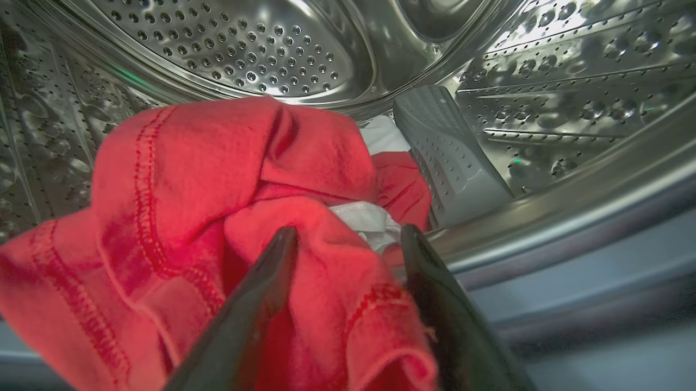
[request] distance from the surface at [192, 94] to the surface at [165, 56] in inches? Reply in plain English.
[reply] Straight-line distance, the surface at [192, 94] to the surface at [165, 56]: 1.7 in.
[request] depth of the surface at [192, 94]
Answer in inches. Use a full sentence.
[reply] As far as I can tell, the surface at [192, 94] is 11.7 in from the camera.
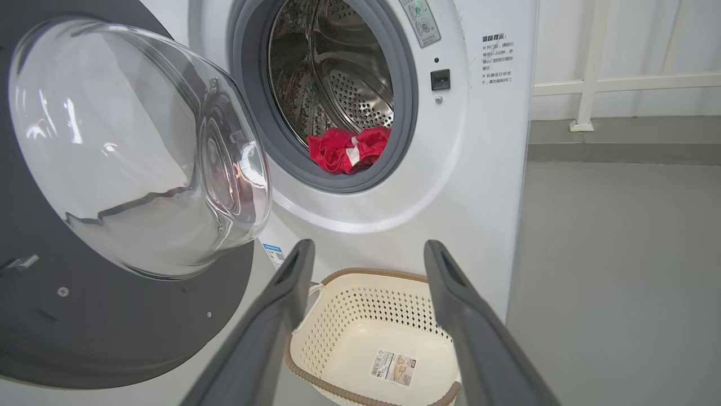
[request] distance from the surface at [654, 143] to the basket at [315, 360] in inches? Reply in plain English.
[reply] Straight-line distance, the surface at [654, 143] to the basket at [315, 360]: 46.9 in.
[request] depth of the basket at [315, 360]
Answer in inches. Use a full sentence.
[reply] As far as I can tell, the basket at [315, 360] is 20.9 in from the camera.
